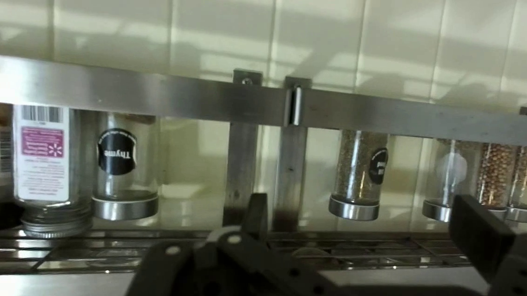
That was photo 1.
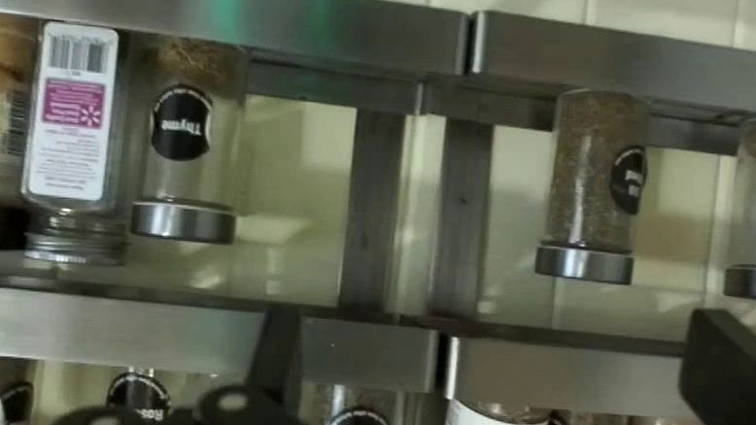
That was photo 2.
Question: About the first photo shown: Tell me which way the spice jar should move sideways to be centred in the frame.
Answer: left

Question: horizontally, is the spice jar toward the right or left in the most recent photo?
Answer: left

